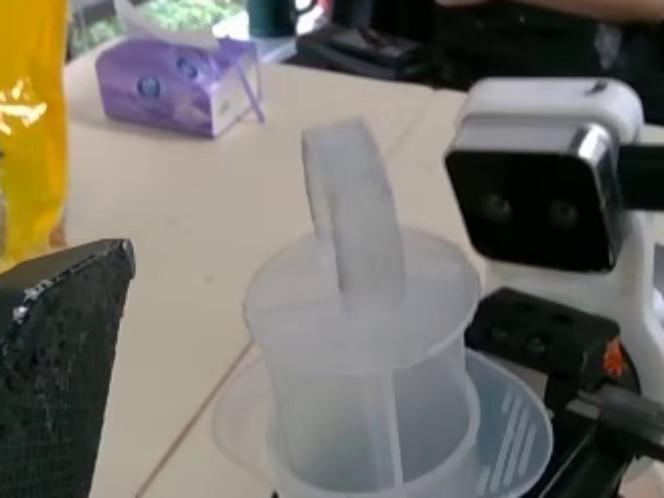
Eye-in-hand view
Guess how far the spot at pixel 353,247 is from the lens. Roughly 5.6 inches.
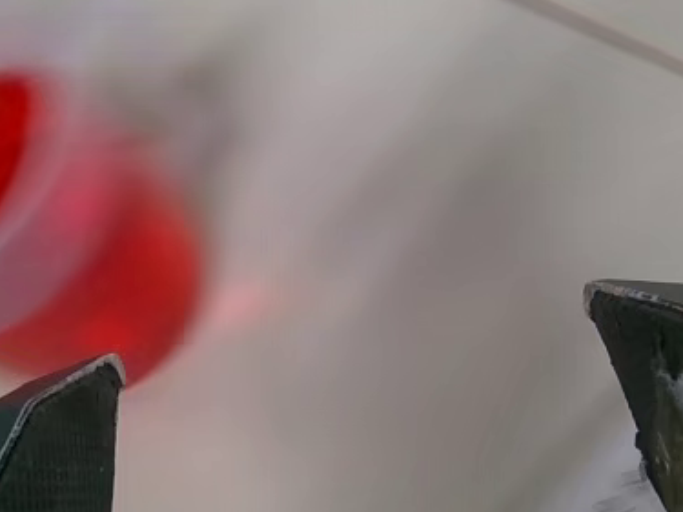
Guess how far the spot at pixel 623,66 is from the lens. Roughly 9.4 inches.
